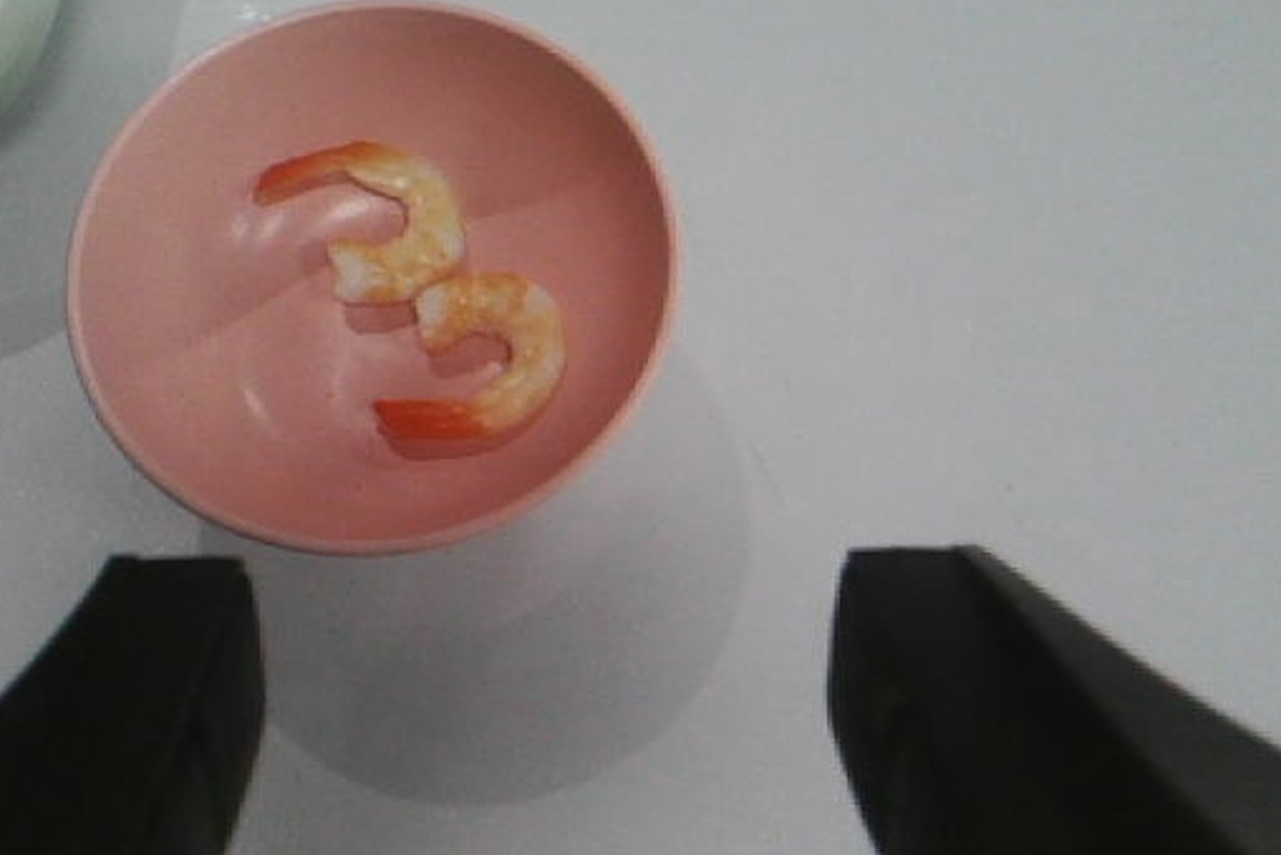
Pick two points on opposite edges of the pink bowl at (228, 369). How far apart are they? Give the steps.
Actual size ≈ 13.2 cm
Opposite edges: (69, 278), (674, 278)
Size in the image = 674 − 69 = 605 px
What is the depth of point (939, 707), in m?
0.092
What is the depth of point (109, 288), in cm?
28.0
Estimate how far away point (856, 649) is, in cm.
10.7
